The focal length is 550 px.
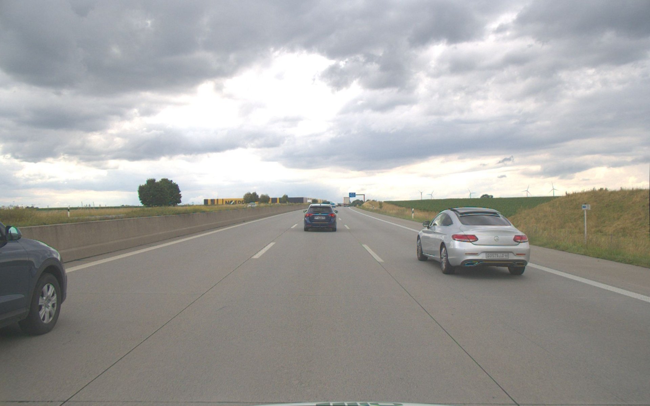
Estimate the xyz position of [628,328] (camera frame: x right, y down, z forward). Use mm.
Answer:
(3742, 1542, 6851)

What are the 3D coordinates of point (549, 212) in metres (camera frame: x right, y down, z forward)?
(25.18, 1.44, 62.64)

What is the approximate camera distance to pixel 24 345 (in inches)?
228

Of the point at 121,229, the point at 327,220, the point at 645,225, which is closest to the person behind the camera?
the point at 121,229

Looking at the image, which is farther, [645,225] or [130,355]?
[645,225]

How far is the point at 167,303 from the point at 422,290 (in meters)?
4.35

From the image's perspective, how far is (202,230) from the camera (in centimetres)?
2863

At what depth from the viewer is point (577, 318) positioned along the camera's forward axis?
7489 mm

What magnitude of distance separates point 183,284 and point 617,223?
45840 millimetres

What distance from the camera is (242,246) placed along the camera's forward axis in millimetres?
19010

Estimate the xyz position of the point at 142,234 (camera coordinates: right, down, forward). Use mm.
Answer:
(-6664, 1167, 19382)

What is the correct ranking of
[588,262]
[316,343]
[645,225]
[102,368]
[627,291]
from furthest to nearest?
1. [645,225]
2. [588,262]
3. [627,291]
4. [316,343]
5. [102,368]

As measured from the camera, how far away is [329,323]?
22.7ft

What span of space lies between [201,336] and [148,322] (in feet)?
3.61

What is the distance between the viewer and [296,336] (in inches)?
247

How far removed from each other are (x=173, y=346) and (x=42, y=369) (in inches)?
50.0

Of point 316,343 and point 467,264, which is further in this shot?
point 467,264

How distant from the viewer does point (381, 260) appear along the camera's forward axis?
581 inches

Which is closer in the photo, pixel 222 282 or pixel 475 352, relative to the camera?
pixel 475 352

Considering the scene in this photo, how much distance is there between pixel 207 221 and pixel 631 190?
44241 millimetres

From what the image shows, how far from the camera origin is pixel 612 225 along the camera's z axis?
4720 centimetres

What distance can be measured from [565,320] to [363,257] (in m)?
8.59

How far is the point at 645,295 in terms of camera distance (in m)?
9.39
